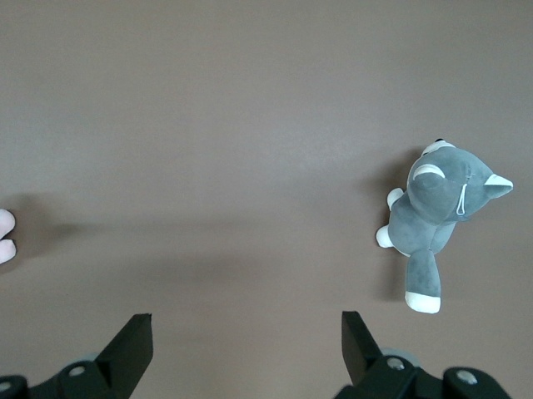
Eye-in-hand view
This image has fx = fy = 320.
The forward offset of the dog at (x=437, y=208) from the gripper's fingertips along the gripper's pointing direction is 0.31 meters.
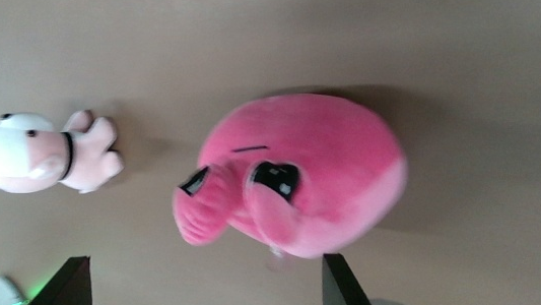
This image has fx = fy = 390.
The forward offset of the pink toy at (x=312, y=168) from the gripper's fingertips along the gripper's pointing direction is 0.11 meters.
